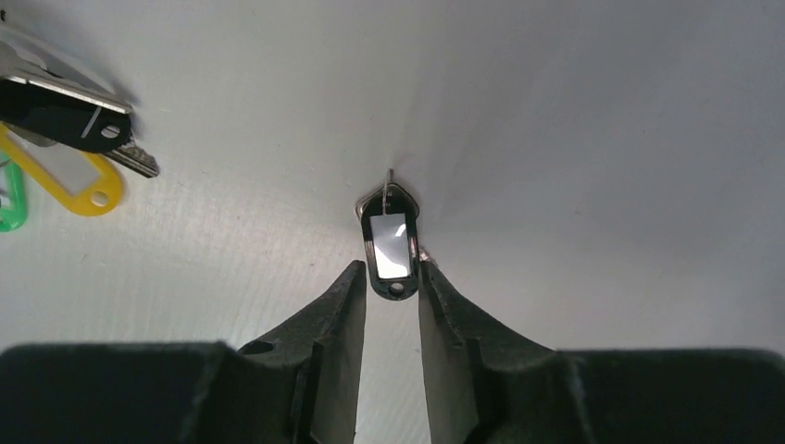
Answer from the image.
Would the green tag near (12, 184) have to move leftward in the picture to reach its centre?
Options: yes | no
Answer:
no
From the camera's perspective, should a hand pushing the green tag near (12, 184) sideways away from the gripper start on its right or left side?
Options: left | right
Answer:
right
